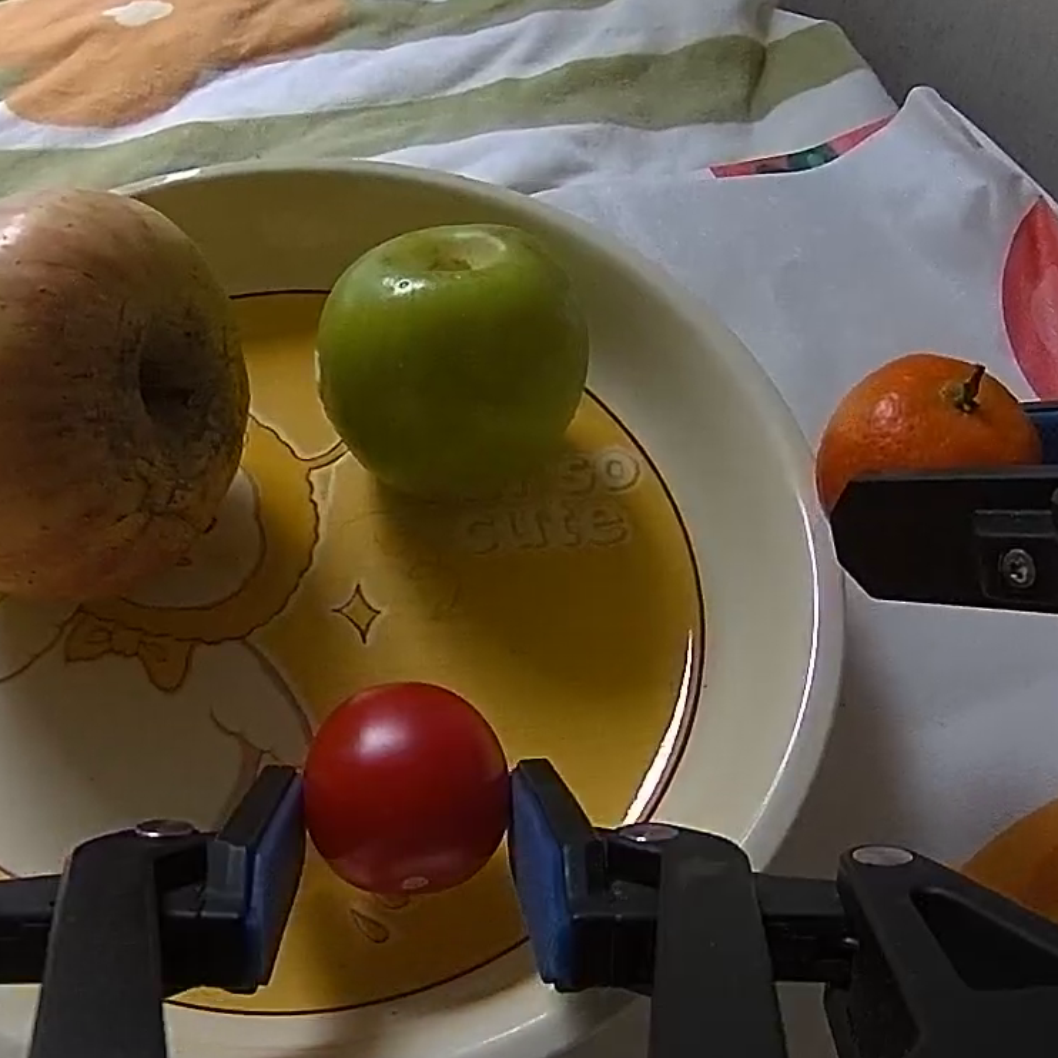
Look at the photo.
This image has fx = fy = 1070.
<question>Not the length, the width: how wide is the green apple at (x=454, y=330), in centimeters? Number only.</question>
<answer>5.0</answer>
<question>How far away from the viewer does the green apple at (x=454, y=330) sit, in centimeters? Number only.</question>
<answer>18.6</answer>
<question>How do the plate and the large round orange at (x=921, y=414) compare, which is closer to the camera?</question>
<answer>large round orange</answer>
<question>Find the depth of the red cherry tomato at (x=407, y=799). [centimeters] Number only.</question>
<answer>14.2</answer>
